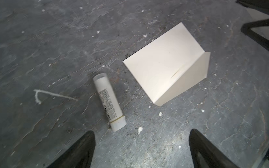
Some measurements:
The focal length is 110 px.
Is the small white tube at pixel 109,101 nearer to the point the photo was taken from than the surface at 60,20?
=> yes
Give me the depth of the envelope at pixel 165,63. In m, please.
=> 0.265 meters
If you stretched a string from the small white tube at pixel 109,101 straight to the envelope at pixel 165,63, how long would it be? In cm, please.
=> 15.9 centimeters
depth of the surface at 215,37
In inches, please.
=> 12.9 inches
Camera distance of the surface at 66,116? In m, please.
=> 0.201 meters
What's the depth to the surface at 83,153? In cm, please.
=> 8.0 centimeters
